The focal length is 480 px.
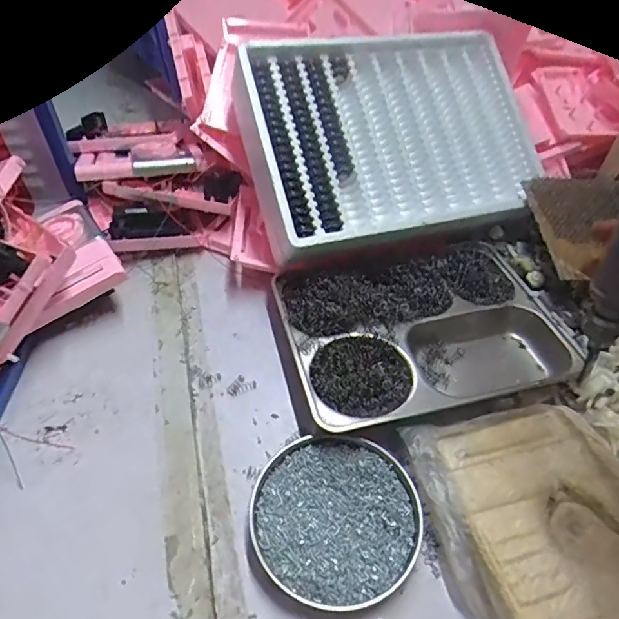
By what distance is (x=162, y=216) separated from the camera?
23.48 inches

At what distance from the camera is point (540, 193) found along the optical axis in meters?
0.593

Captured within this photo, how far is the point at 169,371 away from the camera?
502 mm

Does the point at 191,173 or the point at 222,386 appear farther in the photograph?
the point at 191,173

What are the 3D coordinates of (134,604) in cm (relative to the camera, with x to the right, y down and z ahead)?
(-12.9, 21.8, 35.7)

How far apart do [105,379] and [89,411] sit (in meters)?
0.039

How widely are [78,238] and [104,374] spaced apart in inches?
6.52

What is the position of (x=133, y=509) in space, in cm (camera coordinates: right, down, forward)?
(-14.7, 16.7, 40.4)

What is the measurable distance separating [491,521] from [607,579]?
0.087 metres

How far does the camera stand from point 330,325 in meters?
0.501

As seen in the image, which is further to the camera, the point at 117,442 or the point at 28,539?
the point at 117,442

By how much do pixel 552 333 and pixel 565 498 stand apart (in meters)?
0.182

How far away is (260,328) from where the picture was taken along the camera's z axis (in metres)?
0.556

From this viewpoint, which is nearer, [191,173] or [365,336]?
[365,336]

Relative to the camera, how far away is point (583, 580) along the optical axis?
0.361 meters

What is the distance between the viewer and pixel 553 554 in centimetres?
37.4

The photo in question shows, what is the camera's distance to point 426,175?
1.918 feet

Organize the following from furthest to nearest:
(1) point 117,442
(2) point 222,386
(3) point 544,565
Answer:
(2) point 222,386 → (1) point 117,442 → (3) point 544,565

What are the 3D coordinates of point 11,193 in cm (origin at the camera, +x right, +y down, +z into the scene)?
(-33.1, -12.9, 53.7)

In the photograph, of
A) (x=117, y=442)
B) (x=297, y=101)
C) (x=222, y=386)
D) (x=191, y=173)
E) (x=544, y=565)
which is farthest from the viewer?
(x=191, y=173)

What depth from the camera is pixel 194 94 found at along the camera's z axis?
660mm

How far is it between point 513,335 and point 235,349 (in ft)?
1.035

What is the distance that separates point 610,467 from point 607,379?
10.8 cm
